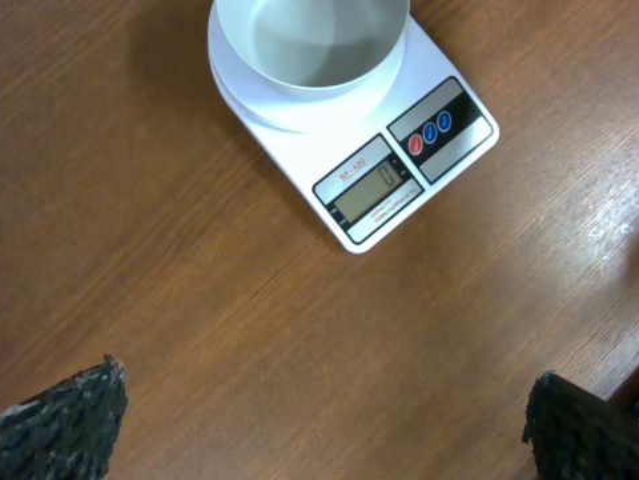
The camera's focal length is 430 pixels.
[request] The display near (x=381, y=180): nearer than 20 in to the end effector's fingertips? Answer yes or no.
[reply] yes
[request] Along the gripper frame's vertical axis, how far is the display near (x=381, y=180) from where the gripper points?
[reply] 1.2 in down
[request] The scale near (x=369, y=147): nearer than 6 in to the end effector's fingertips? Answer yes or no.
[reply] no
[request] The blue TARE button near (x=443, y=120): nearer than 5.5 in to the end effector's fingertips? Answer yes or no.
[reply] no
